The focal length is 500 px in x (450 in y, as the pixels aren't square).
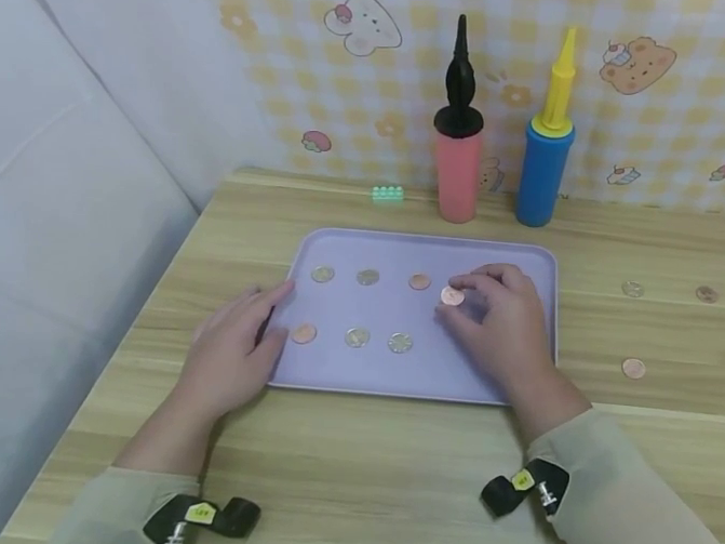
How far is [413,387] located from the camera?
0.517 m

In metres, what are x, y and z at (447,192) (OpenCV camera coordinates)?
(0.100, -0.106, 0.599)

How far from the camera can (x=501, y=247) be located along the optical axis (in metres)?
0.597

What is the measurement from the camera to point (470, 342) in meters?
0.484

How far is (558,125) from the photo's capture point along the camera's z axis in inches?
18.95

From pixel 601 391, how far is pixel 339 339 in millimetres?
278

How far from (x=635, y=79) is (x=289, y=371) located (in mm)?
467

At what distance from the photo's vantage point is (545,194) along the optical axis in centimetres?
56.8

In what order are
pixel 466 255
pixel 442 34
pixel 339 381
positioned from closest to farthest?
1. pixel 442 34
2. pixel 339 381
3. pixel 466 255

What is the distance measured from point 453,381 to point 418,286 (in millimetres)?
131

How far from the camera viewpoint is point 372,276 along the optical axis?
600mm

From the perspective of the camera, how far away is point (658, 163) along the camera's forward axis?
1.738 feet

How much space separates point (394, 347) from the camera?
0.541 meters

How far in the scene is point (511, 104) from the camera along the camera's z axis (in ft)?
1.692

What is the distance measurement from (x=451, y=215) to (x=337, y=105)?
0.194m

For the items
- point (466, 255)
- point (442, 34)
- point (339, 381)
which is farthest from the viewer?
point (466, 255)

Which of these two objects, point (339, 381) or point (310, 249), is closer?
point (339, 381)

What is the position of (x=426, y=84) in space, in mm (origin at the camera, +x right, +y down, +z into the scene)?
(66, -220, 526)

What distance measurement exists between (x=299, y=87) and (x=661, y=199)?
47.0 centimetres

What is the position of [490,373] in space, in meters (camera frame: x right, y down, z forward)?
(0.120, 0.108, 0.467)

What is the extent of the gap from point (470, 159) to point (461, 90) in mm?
93

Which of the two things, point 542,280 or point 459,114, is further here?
point 542,280
